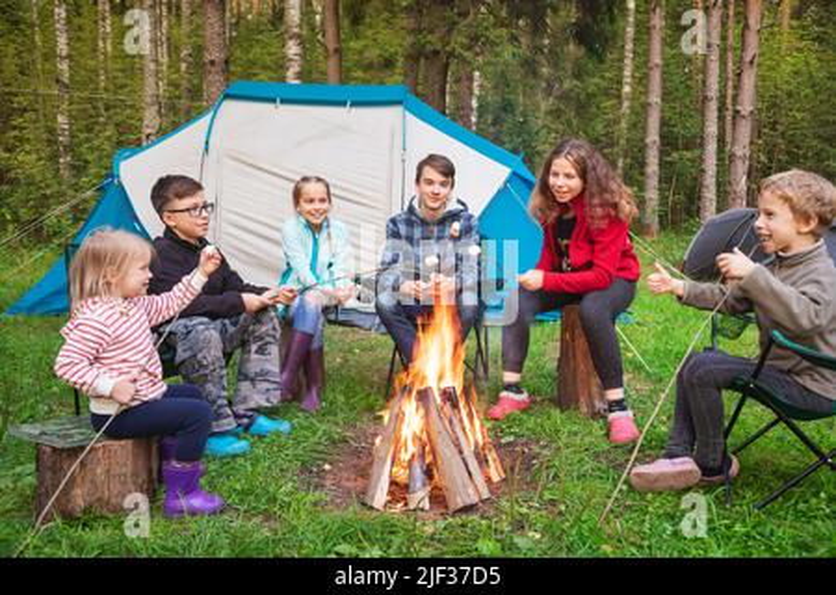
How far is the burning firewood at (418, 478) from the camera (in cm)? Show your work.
Edges: (418, 446), (418, 509)
Real size ≈ 24.2 cm
Size in pixels = 509 − 446 = 63 px
Focal length ≈ 760 px
Distance = focal length × real size ÷ size in pixels = 760 × 24.2 ÷ 63 = 291.9 cm
